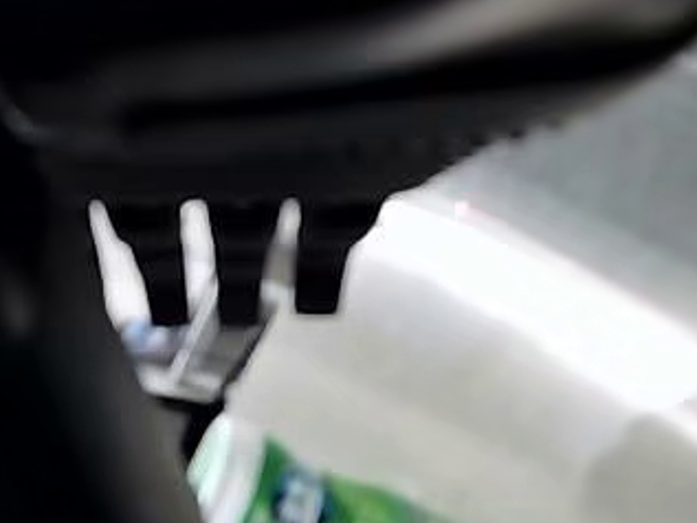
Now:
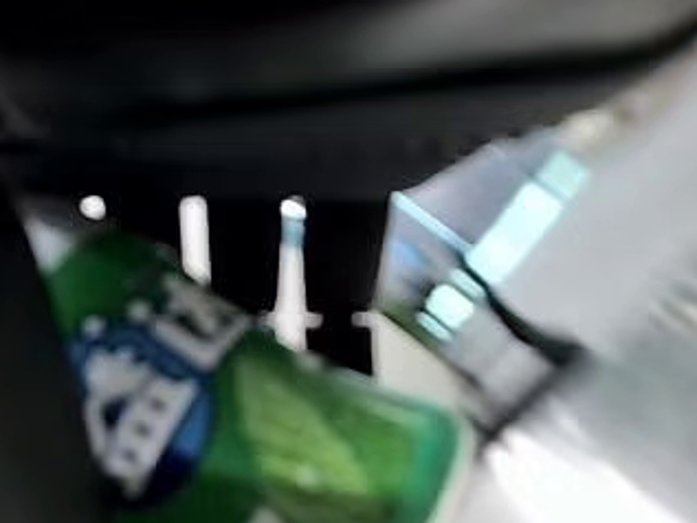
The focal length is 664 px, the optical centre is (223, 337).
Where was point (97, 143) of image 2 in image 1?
on the gripper
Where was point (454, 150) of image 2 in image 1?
on the gripper
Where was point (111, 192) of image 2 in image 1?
on the gripper
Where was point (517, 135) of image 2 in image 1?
on the gripper
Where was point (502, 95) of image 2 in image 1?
on the gripper
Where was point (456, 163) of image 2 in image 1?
on the gripper
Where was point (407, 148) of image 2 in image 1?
on the gripper
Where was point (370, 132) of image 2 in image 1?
on the gripper
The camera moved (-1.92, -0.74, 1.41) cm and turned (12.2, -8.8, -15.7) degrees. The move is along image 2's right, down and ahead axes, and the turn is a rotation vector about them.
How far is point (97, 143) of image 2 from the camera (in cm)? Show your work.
Same point in image 1: it moves with the camera, so can't triangulate
Depth by eye ≈ 6.2 cm
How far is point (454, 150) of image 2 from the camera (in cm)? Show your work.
Same point in image 1: it moves with the camera, so can't triangulate
Depth by eye ≈ 6.9 cm
